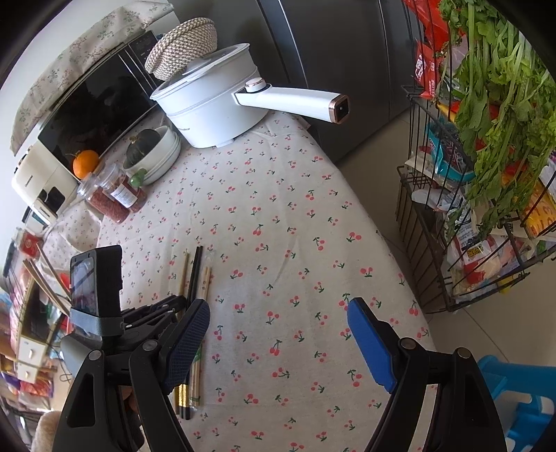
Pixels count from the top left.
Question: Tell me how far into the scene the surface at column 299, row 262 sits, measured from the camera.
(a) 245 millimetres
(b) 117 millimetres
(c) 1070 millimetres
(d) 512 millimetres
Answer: a

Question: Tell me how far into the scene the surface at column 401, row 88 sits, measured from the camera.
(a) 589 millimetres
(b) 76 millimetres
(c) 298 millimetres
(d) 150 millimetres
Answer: a

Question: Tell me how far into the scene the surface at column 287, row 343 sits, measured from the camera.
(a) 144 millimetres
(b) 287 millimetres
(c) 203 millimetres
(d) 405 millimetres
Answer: c

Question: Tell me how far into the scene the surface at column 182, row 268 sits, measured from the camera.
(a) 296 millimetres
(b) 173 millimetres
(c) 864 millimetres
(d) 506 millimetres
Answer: a

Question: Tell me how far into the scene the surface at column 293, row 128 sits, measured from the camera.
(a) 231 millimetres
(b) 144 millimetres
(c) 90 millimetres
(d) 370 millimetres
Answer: d

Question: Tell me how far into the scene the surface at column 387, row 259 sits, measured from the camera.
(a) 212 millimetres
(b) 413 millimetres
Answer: a

